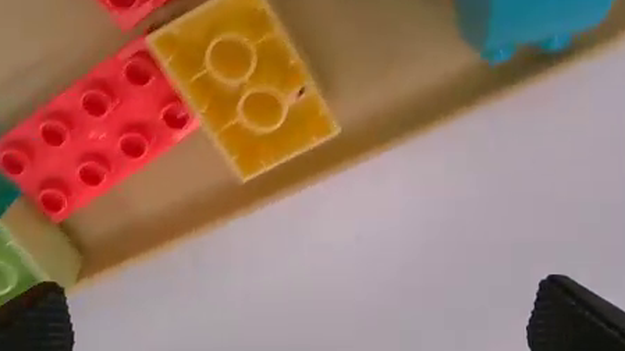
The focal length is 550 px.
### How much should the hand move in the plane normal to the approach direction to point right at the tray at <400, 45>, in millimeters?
30 right, 18 up

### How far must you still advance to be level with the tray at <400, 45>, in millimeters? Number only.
87

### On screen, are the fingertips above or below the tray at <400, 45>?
below

